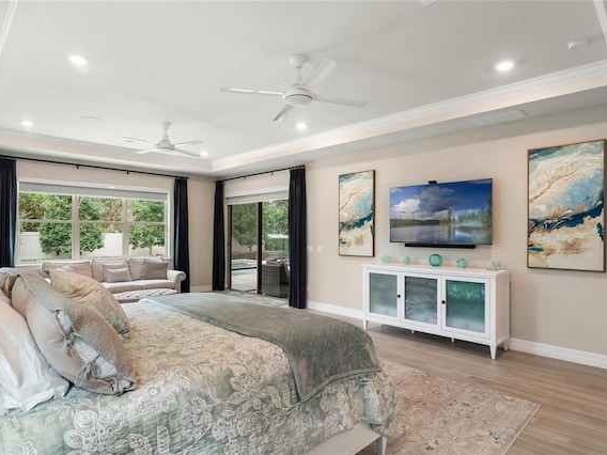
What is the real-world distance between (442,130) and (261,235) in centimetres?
427

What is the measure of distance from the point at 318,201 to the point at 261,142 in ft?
4.50

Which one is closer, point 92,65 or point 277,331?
point 277,331

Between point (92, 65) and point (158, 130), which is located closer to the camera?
point (92, 65)

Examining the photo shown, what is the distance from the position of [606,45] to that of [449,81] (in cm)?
118

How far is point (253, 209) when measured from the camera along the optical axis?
7809 mm

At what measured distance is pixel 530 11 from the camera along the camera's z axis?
2499mm

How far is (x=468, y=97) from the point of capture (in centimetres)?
399

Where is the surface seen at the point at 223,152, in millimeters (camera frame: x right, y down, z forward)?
(-1448, -1369, 6730)

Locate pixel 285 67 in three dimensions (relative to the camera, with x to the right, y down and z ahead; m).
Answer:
(-0.16, -1.43, 3.32)

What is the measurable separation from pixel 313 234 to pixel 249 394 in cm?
490

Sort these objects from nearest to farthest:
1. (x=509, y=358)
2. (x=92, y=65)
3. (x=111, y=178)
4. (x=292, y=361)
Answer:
(x=292, y=361) → (x=92, y=65) → (x=509, y=358) → (x=111, y=178)

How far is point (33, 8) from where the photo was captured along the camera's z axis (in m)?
2.45

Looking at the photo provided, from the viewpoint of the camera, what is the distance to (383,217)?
544 centimetres

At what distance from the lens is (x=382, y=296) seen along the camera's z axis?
192 inches

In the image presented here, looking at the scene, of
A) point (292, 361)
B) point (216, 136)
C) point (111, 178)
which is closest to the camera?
point (292, 361)

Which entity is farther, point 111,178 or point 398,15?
point 111,178

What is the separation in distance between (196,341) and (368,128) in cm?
385

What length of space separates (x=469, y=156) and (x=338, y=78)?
6.81 ft

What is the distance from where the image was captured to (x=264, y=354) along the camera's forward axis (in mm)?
1811

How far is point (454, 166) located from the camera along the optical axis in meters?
4.70

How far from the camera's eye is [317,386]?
1871 mm

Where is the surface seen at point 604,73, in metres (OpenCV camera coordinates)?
(2.61, -1.34, 3.22)
